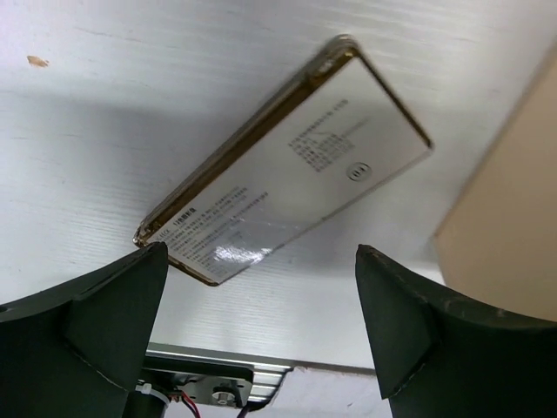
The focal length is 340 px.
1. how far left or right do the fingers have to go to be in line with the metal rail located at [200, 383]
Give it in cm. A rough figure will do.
Left 6 cm
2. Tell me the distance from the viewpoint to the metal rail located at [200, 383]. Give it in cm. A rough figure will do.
29 cm
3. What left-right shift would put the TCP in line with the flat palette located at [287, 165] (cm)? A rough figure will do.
Right 1 cm
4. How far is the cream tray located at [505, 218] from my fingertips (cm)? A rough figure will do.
9 cm
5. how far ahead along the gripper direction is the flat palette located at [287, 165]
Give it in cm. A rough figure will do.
2 cm
